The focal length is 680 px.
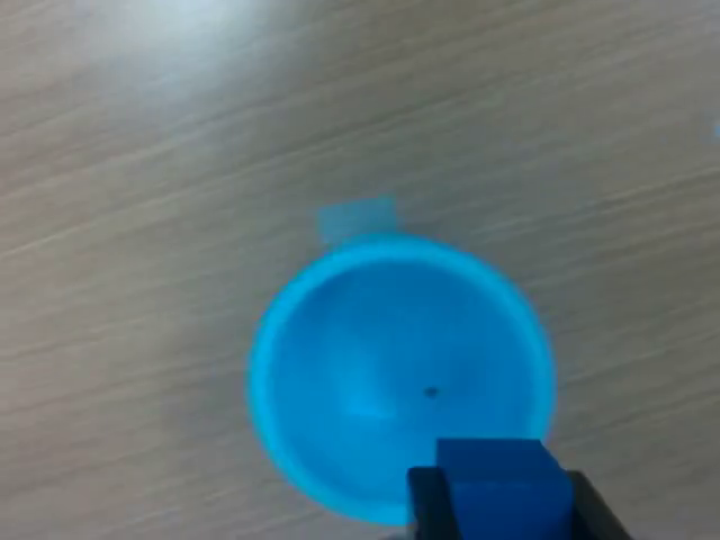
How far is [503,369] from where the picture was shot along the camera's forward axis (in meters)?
0.259

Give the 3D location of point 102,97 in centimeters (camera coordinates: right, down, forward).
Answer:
(-10.2, -7.0, 27.8)

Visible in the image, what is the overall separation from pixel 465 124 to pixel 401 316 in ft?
0.275

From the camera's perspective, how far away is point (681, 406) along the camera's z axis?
1.002 ft

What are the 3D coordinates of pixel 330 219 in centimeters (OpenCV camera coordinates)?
(-1.2, -2.2, 28.8)

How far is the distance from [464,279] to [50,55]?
187 mm

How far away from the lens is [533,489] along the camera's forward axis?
13.6cm

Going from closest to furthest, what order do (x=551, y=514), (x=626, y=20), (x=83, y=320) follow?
1. (x=551, y=514)
2. (x=626, y=20)
3. (x=83, y=320)

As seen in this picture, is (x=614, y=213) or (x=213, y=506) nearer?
(x=614, y=213)

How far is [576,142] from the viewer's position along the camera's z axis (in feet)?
0.921

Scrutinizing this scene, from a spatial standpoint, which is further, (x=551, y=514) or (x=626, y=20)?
(x=626, y=20)

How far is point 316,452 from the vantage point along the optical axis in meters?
0.249

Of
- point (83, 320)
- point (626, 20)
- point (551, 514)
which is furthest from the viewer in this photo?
point (83, 320)

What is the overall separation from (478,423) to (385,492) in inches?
2.01

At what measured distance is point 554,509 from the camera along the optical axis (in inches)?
5.36

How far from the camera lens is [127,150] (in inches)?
11.12

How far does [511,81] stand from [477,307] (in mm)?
91

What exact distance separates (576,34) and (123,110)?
0.182 m

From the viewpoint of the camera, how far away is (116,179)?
0.285 m

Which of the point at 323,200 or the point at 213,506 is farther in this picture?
the point at 213,506

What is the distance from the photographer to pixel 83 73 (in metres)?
0.276

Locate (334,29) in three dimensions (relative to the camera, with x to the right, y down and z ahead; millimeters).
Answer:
(-10, -95, 272)
